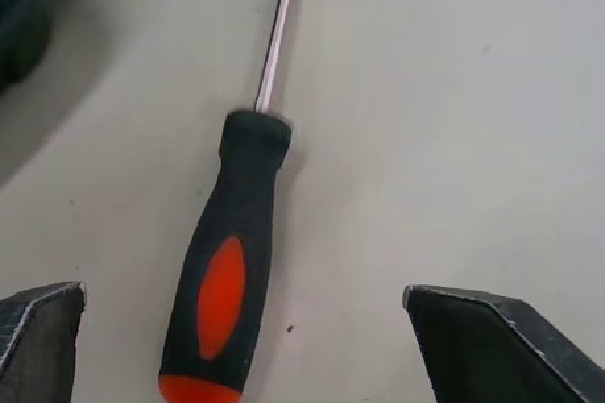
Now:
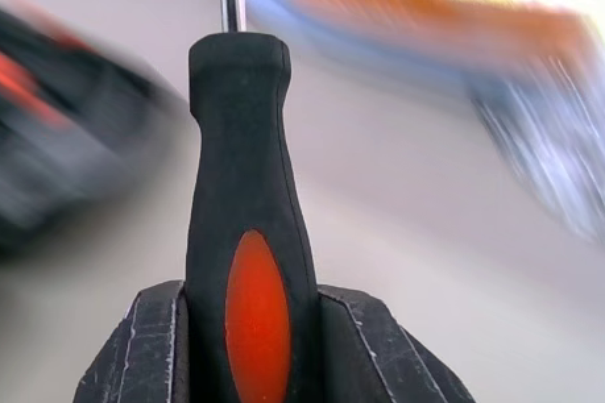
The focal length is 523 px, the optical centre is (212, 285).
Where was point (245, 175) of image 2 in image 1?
moved
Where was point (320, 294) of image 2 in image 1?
on the gripper
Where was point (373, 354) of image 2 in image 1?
on the gripper
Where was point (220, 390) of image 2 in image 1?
moved
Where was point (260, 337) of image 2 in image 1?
moved
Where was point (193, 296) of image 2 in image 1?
on the gripper
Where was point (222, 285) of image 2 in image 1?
moved
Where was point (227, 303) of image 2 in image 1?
moved
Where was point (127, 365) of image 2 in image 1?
on the gripper
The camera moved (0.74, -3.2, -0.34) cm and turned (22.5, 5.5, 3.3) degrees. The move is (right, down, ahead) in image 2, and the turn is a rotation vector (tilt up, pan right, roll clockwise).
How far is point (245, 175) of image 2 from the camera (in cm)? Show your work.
Same point in image 1: it moved, so can't triangulate
Depth by eye ≈ 9.6 cm
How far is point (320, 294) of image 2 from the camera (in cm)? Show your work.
Same point in image 1: it moves with the camera, so can't triangulate
Depth by eye ≈ 9.4 cm
